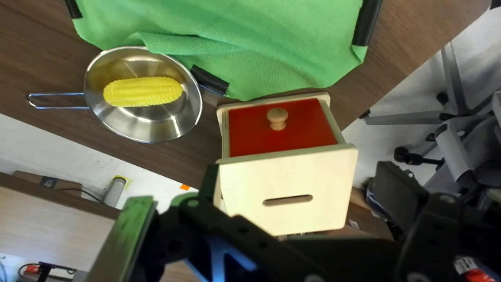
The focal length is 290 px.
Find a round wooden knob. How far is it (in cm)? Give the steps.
Pixel: (278, 119)
Edge pixels: (277, 107), (277, 130)
Apparent size = 130 - 107 = 23 px
Actual size ≈ 2.6 cm
Depth = focal length · actual size / apparent size = 290 · 2.6 / 23 = 32.8 cm
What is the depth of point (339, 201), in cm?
36.1
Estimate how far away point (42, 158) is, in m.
1.42
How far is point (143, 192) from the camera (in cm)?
165.8
